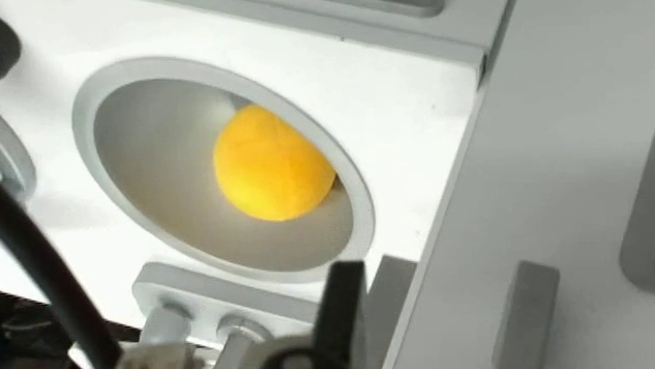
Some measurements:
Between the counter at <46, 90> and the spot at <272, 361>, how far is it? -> 32 centimetres
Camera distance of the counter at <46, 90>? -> 40 centimetres
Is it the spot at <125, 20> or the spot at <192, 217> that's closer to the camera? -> The spot at <125, 20>
